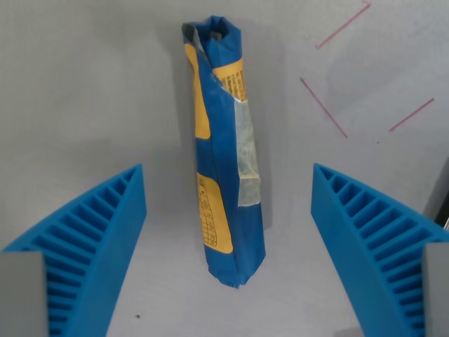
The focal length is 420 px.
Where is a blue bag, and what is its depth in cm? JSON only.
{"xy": [226, 158], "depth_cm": 21.6}
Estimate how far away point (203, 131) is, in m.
0.217
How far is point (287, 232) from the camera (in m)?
0.274
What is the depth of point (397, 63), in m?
0.231
